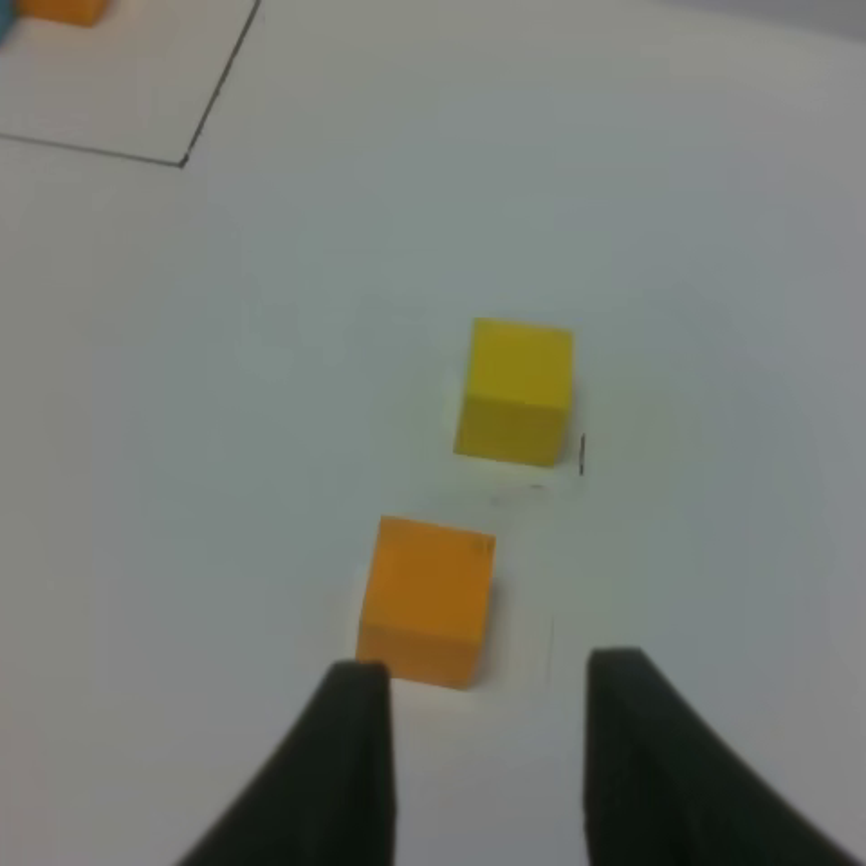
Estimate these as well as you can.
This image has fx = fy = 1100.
- Say the depth of the yellow cube at (515, 390).
A: 79.4 cm
B: 41.0 cm
C: 21.2 cm
- B
- how far till the fingertips are even with the orange cube at (430, 601)
A: 6.0 cm
B: 20.6 cm
C: 38.4 cm
D: 11.1 cm
- B
- Lateral shift needed to align the end effector with the yellow cube at (515, 390)?
A: 3.3 cm to the left
B: 3.3 cm to the right
- B
